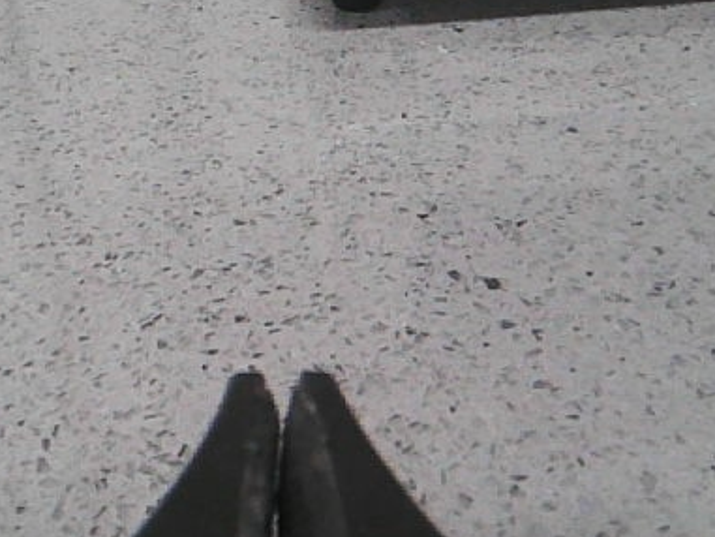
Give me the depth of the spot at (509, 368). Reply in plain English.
That's 188 mm.

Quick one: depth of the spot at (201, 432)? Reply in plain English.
It's 177 mm away.

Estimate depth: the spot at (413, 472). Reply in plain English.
171 mm.

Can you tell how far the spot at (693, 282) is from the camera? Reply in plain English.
The spot at (693, 282) sits about 205 mm away.

